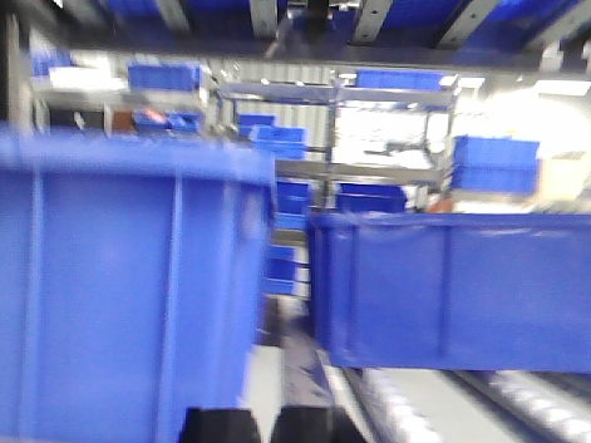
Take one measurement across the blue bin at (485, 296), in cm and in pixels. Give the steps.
Physical size ≈ 16.9 cm
Endpoints: (485, 370), (486, 215)
Size in the image = √((486 - 485)² + (370 - 215)²) = 155 px
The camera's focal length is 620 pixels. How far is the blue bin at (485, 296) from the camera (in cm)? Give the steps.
Depth = focal length · physical size / size in the image = 620 · 16.9 / 155 = 67.6 cm
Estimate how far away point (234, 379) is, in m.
0.360
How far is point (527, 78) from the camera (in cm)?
104.9
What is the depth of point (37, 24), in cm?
95.7
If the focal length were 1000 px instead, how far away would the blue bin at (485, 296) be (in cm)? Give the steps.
Depth = focal length · physical size / size in the image = 1000 · 16.9 / 155 = 109.0 cm
